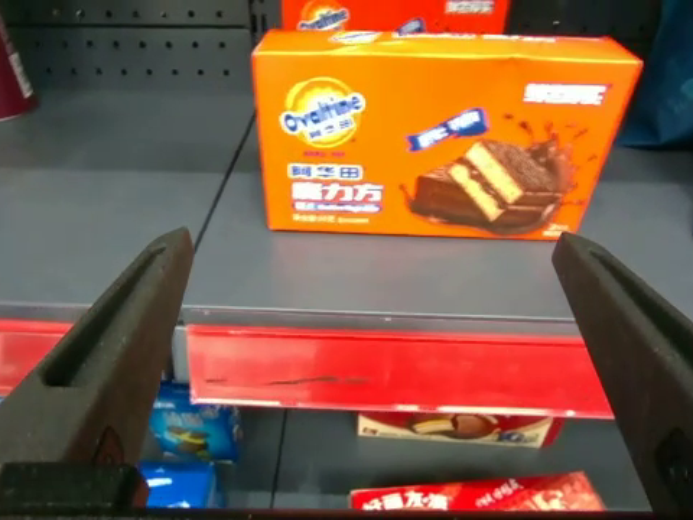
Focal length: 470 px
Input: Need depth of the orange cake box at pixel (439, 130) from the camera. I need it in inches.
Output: Maybe 9.5 inches.
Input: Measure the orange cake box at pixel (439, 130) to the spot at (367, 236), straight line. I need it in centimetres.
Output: 7.4 centimetres
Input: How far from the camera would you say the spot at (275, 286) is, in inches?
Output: 9.7 inches from the camera.
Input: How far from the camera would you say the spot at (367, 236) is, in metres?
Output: It's 0.281 metres away.
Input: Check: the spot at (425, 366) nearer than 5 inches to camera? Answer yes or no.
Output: no
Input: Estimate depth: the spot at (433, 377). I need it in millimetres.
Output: It's roughly 233 millimetres from the lens.
